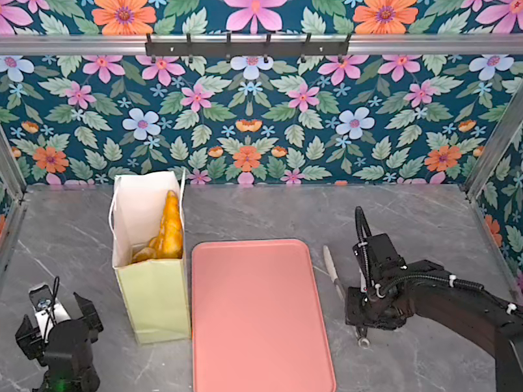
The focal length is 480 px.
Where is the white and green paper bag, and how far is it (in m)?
(155, 293), 0.834 m
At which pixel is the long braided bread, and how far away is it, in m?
(168, 243), 0.893 m
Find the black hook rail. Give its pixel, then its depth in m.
(188, 49), 0.940 m
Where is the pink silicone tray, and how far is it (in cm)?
(260, 331), 97.2 cm
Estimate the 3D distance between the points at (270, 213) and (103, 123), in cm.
45.8
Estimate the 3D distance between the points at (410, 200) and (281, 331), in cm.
51.6
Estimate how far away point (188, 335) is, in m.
0.95
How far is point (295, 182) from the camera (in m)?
1.26
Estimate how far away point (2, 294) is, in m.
1.05
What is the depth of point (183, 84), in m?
1.04
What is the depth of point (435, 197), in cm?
122.0
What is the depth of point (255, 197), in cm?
122.9
